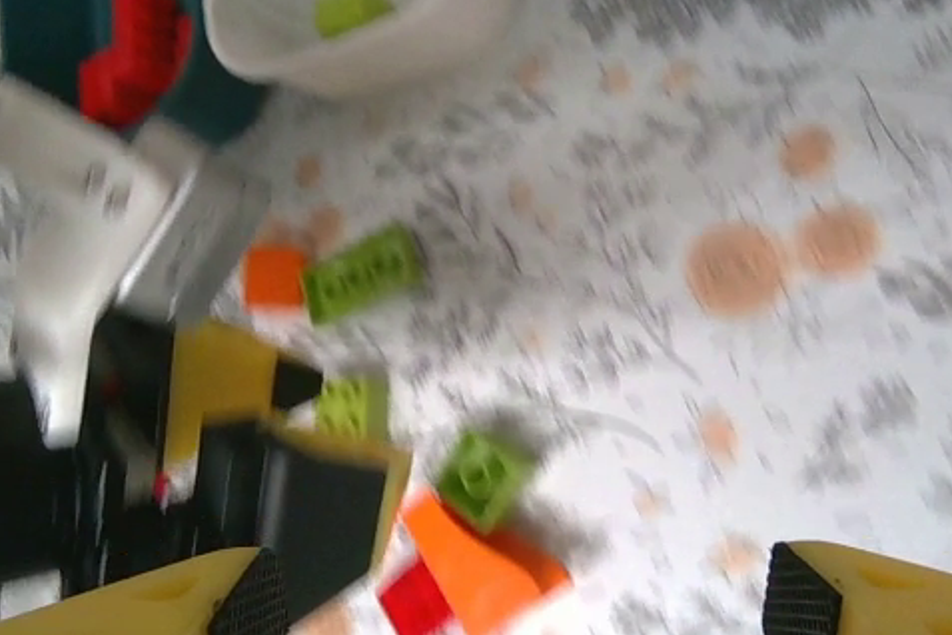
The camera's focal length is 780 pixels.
Seen from the wrist camera, if the orange brick @ 274,268 were carried over to a box held by the gripper, which way would the orange brick @ 274,268 move, left or right? right
Could a small leftward step, from the camera's view, help line the gripper up with the small lime brick @ 348,8? yes
If the orange brick @ 274,268 were reflected across the gripper in the camera view, which side of the gripper would it end up on, right or left? right
